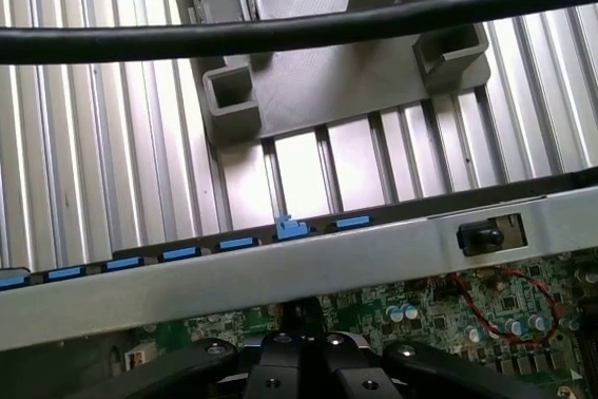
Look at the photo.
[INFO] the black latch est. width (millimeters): 12
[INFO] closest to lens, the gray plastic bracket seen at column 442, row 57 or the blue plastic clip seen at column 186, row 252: blue plastic clip
